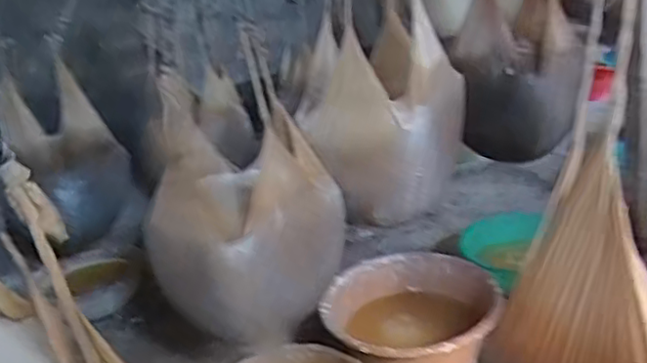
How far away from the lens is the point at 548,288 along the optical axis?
57.0 centimetres

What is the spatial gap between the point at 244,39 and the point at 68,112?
1.009 meters

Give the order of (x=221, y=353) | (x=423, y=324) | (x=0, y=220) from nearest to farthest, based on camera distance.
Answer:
(x=0, y=220) → (x=423, y=324) → (x=221, y=353)

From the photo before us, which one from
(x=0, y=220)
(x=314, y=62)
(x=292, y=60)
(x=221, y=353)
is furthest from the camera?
(x=292, y=60)

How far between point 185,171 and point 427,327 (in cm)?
73.0

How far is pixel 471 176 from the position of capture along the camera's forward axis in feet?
5.938

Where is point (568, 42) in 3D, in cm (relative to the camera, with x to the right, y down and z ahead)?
(65.9, -37.5, 177.3)

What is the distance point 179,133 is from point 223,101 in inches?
33.88

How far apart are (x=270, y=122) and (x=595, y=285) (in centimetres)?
75.4

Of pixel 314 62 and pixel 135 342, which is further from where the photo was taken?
pixel 135 342

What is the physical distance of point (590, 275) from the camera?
54.3cm

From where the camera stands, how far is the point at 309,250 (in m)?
1.285

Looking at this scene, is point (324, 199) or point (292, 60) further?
point (292, 60)

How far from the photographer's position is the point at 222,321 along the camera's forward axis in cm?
125.8

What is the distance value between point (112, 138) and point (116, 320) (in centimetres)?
57.5

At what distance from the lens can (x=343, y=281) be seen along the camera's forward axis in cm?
183.1

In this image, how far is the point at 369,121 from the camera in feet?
4.813

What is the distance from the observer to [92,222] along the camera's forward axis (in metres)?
2.114

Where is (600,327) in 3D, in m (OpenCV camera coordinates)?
(0.232, 0.122, 0.552)

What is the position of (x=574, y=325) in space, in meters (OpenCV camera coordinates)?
(0.215, 0.124, 0.566)

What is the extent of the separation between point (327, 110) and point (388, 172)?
0.261 metres

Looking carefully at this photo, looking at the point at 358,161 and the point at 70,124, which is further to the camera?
the point at 70,124

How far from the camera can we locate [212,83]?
2.207m
